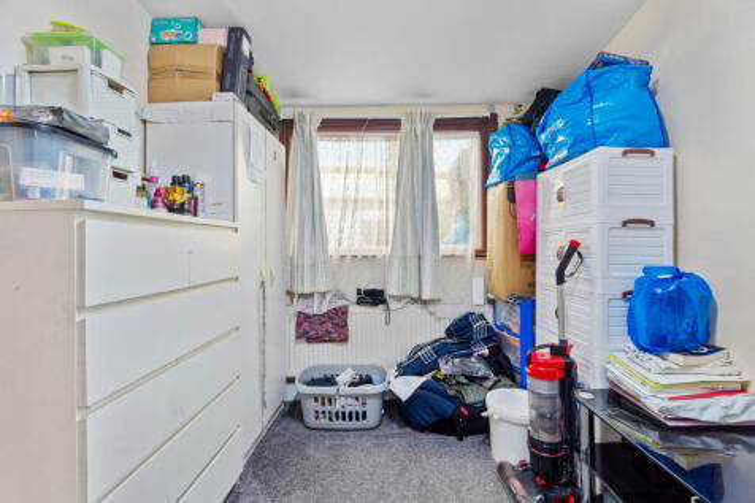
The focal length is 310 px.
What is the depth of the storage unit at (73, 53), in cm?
104.0
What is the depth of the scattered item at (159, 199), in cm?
120.0
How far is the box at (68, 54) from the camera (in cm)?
104.0
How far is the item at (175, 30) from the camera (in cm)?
167.5
